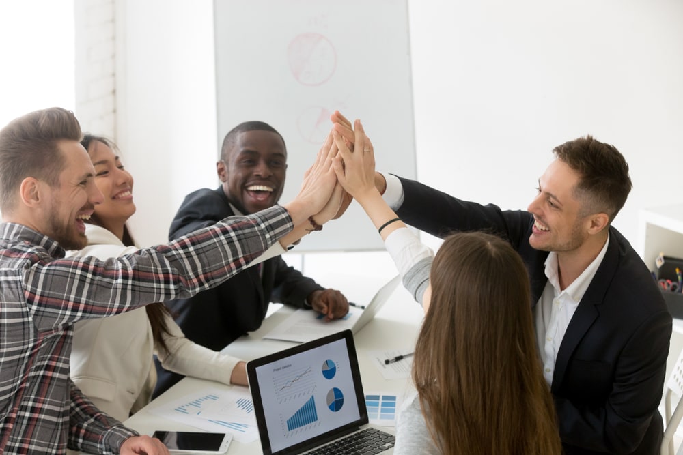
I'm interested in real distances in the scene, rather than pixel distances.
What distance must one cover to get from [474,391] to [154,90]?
315 centimetres

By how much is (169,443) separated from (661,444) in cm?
122

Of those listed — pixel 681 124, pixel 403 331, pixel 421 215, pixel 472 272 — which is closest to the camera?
pixel 472 272

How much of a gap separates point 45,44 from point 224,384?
2.29 meters

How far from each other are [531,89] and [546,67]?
0.44 feet

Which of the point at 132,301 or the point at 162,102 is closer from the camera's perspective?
the point at 132,301

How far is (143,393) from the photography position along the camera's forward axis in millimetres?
1796

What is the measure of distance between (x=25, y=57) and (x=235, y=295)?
1828 millimetres

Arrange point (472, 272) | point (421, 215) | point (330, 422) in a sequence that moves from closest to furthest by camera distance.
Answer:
1. point (472, 272)
2. point (330, 422)
3. point (421, 215)

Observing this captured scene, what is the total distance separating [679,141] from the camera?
10.6 feet

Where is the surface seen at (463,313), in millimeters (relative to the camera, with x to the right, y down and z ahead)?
(208, 147, 1084)

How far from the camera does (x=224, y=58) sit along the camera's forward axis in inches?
127

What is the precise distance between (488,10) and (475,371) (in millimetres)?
2750

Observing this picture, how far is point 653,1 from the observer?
10.4 feet

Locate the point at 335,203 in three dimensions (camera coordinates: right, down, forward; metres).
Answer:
(-0.01, -0.06, 1.64)

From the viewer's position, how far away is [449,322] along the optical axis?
3.59 feet

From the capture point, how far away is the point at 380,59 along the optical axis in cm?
323

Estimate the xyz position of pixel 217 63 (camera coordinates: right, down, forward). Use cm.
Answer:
(-63, -83, 324)

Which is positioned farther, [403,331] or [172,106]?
[172,106]

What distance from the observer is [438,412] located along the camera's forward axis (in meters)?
1.09

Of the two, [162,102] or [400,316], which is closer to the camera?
[400,316]

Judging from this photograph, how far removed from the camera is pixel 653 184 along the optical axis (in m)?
3.26

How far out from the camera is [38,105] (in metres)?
3.10
